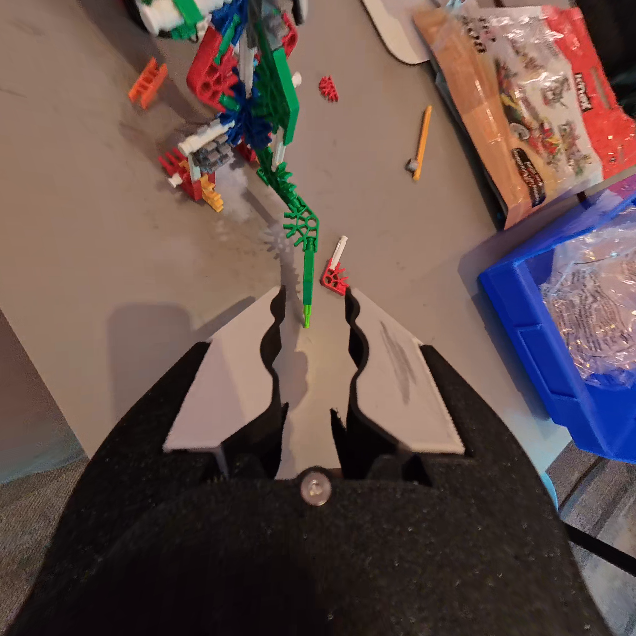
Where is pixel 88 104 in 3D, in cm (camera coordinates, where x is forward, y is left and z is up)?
(18.3, 15.7, 14.7)

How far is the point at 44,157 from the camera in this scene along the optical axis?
0.17m

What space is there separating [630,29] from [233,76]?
146.7cm

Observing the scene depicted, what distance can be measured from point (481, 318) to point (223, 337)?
0.904ft

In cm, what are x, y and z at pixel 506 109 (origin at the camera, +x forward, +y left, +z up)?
(30.7, -21.7, 24.0)

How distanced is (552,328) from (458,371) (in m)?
0.09

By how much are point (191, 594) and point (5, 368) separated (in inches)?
10.45

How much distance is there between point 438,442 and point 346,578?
0.115ft

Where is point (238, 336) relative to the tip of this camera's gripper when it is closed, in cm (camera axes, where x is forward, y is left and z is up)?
(-5.5, 3.0, -2.2)

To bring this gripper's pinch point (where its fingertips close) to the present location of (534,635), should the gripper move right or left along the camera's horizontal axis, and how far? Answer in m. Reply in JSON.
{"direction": "right", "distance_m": 0.029}

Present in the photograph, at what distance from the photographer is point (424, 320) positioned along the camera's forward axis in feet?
0.84

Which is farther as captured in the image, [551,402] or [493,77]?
[493,77]

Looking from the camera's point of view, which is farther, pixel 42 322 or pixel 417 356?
pixel 42 322

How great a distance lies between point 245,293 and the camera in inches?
8.05

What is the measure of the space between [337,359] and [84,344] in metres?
0.17

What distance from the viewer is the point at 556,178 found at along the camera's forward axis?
0.32m

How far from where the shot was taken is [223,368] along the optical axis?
0.08m

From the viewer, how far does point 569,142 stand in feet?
1.15

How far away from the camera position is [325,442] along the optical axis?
0.21m

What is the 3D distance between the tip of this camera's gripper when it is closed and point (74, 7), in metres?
0.27

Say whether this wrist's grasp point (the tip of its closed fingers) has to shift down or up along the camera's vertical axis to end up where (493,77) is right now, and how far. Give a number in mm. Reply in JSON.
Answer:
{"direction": "up", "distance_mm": 258}

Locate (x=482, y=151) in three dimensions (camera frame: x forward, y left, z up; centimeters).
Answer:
(28.4, -17.6, 17.7)

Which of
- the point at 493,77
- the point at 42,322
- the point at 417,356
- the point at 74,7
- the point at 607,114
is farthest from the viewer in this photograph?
the point at 607,114

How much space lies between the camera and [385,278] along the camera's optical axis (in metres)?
0.25

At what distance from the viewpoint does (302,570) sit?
0.136 feet

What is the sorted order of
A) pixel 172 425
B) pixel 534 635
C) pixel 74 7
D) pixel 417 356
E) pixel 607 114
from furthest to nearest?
pixel 607 114 → pixel 74 7 → pixel 417 356 → pixel 172 425 → pixel 534 635
